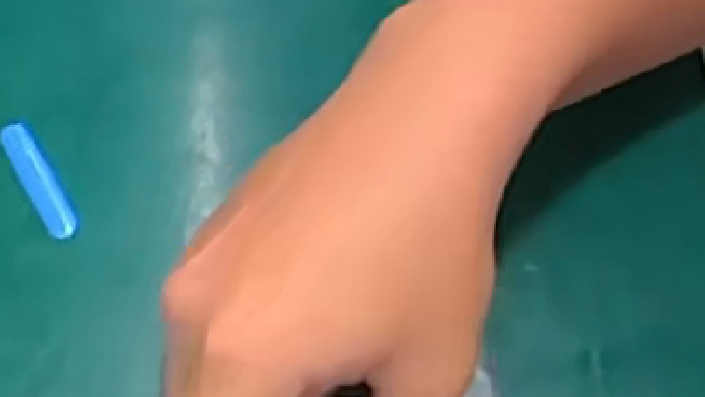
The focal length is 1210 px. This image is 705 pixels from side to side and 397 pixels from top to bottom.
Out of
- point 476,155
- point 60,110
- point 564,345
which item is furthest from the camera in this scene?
point 60,110

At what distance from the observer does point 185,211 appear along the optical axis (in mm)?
428

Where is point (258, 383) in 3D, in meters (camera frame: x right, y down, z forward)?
(-0.024, 0.047, 0.308)

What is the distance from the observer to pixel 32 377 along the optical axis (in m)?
0.392

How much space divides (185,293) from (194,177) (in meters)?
0.114

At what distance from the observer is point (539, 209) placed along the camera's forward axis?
1.420 ft

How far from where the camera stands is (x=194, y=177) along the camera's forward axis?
0.434m

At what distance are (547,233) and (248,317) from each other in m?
0.156

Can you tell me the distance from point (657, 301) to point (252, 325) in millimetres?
176

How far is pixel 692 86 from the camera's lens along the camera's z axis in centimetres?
46.5

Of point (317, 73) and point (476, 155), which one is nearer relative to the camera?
point (476, 155)

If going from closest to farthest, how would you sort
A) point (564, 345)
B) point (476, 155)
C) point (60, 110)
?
point (476, 155)
point (564, 345)
point (60, 110)

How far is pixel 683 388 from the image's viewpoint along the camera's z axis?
0.409m

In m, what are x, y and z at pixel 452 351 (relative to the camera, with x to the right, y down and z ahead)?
(0.026, 0.041, 0.326)

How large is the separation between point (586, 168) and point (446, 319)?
0.143m

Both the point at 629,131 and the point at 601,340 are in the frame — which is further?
the point at 629,131

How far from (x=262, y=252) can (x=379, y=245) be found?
0.101 ft

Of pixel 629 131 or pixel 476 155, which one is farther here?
pixel 629 131

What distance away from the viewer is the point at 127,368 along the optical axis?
0.397 m

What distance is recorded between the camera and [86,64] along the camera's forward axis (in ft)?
1.526

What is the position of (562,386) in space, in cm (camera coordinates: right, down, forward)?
(6.8, 6.1, 40.2)

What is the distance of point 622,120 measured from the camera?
0.454 meters

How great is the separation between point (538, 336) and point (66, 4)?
0.739ft
